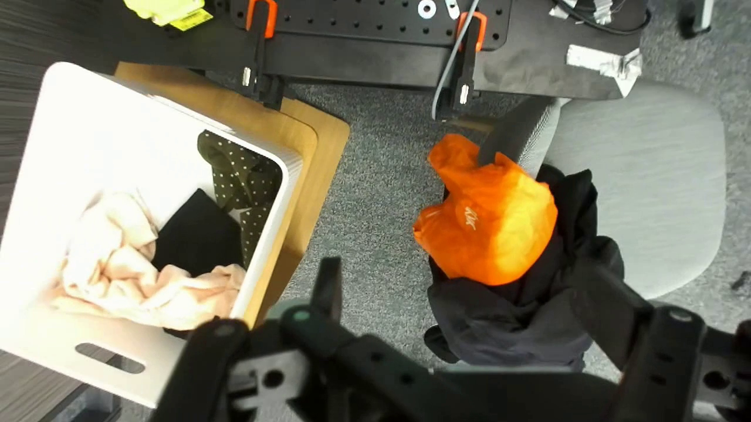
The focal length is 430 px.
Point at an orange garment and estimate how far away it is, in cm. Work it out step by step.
Pixel: (483, 233)
Edge pixels: (452, 277), (507, 157)
Size in the image = sqrt((507 - 452)^2 + (277 - 157)^2) = 132 px
Real size: about 18.3 cm
Distance = focal length * real size / size in the image = 430 * 18.3 / 132 = 59.6 cm
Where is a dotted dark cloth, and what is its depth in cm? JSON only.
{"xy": [246, 173], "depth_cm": 56.1}
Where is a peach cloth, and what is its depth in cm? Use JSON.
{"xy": [110, 285], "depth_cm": 62.3}
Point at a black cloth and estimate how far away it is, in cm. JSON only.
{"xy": [509, 326], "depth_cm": 49.1}
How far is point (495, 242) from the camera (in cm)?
52.2
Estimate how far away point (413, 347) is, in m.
1.44
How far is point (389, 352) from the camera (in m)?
0.09
